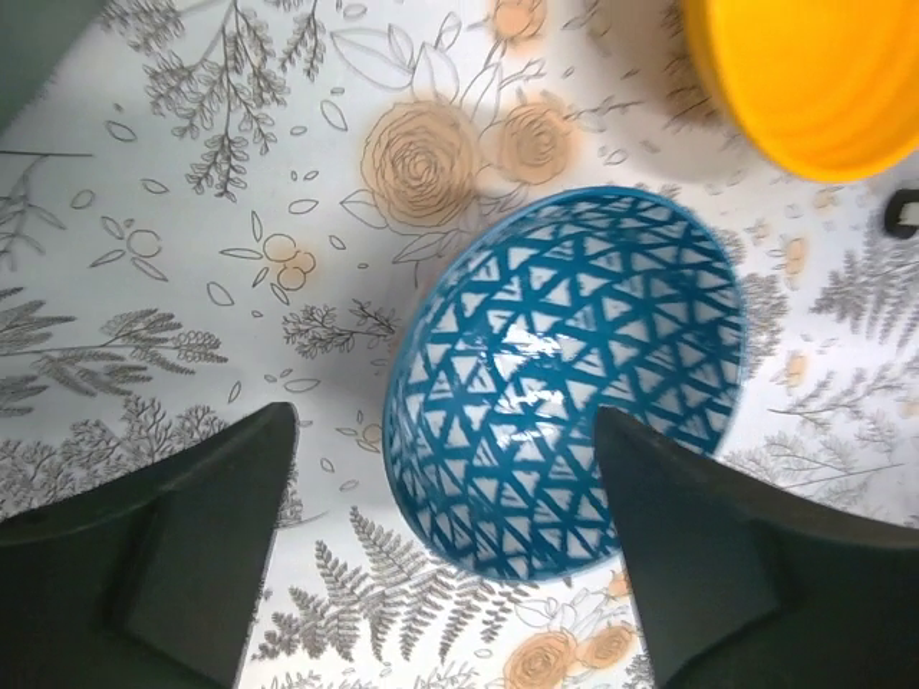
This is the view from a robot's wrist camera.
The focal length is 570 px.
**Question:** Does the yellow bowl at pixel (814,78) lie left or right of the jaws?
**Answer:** right

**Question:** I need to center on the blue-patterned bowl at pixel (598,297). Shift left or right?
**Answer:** right

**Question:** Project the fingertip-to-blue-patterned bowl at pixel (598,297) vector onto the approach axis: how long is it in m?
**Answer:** 0.057

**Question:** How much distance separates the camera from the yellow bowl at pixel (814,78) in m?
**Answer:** 0.199

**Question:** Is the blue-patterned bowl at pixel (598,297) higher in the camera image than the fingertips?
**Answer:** yes

